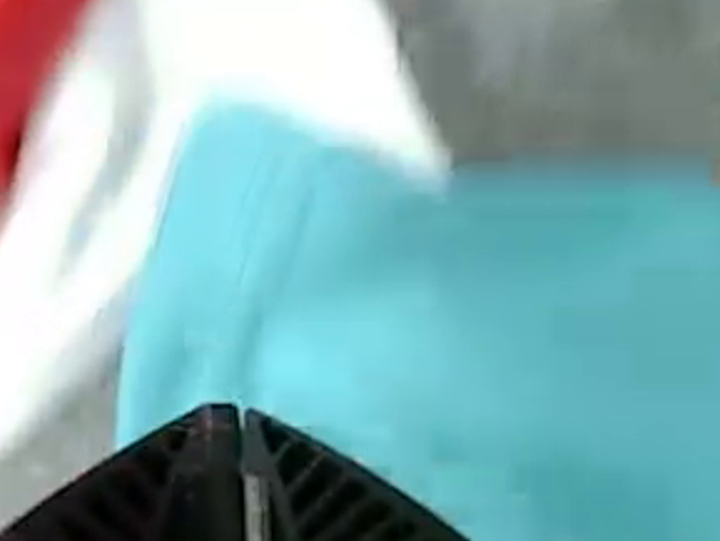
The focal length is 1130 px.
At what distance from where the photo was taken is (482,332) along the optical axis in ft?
0.562

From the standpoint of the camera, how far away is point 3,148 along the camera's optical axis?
0.153 meters

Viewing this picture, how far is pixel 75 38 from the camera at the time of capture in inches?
5.87

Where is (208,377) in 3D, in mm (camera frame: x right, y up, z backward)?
(-23, -16, -172)

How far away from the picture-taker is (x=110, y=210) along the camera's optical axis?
6.26 inches

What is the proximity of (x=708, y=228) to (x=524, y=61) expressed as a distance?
38 millimetres

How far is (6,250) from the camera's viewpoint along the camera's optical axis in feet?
0.524

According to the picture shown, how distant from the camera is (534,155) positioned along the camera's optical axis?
0.169 m

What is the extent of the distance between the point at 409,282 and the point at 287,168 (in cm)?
2.5

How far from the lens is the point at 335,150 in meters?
0.161

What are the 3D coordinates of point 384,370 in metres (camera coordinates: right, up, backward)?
(0.004, -0.015, -0.171)

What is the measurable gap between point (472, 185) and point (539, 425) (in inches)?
1.50

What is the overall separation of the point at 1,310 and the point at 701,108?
0.349ft

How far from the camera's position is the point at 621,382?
0.176 meters

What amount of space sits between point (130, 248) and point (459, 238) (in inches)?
1.91

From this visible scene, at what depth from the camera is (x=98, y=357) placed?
17.0 centimetres

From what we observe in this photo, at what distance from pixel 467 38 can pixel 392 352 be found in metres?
0.047

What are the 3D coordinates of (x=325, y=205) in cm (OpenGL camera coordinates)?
(-0.5, 0.9, -16.5)
